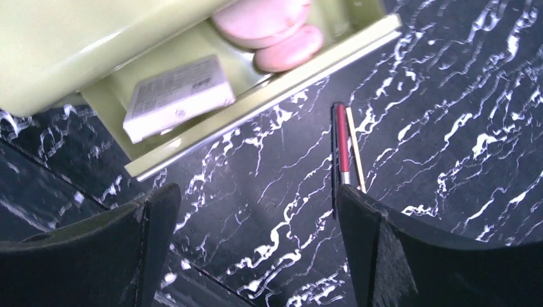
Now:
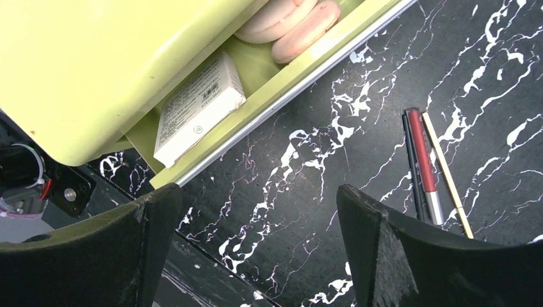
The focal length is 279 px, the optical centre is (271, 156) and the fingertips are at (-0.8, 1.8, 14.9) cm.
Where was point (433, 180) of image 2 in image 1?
[348, 163]
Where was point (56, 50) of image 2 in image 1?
out of view
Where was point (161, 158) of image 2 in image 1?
[130, 131]
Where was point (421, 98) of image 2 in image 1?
[346, 95]
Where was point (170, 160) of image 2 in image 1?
[138, 135]
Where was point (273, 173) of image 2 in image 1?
[213, 147]
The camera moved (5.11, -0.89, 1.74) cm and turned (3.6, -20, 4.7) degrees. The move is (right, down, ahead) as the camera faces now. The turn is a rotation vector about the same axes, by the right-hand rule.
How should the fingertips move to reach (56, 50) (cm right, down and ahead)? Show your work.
Match in image 1: out of view, so can't triangulate
Depth ≈ 15.9 cm
Right of the camera ≈ -12.5 cm
Down from the camera ≈ -6.2 cm
From the fingertips = (right, down, depth) - fingertips = (-12.5, -6.2, 15.9) - (-0.8, 1.8, 14.9) = (-11.7, -8.0, 1.0) cm
Is that point where the fingertips would close? no
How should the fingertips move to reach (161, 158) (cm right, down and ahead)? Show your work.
Match in image 1: (130, 131)
Lens distortion: small
With the camera's turn undone = (130, 131) rotated by (-3.6, 20, -4.7) degrees = (237, 157)
Disparity in x = 237 - 161 = 76 px
Pixels from centre = 237 - 271 = -34 px
Depth = (focal length × move right - pixels from centre × move ahead) / disparity = (279 × 5.11 - (-34) × 1.74) / 76 = (1425.69 - (-59.16)) / 76 = 1484.85 / 76 = 19.5 cm
Right of the camera = (x - centre x) × depth / focal length = (161 - 271) × 19.5 / 279 = -7.7 cm
Down from the camera = (y - centre y) × depth / focal length = (158 - 156) × 19.5 / 279 = 0.1 cm
From the fingertips = (right, down, depth) - fingertips = (-7.7, 0.1, 19.5) - (-0.8, 1.8, 14.9) = (-6.9, -1.7, 4.6) cm
Is that point where the fingertips would close? no
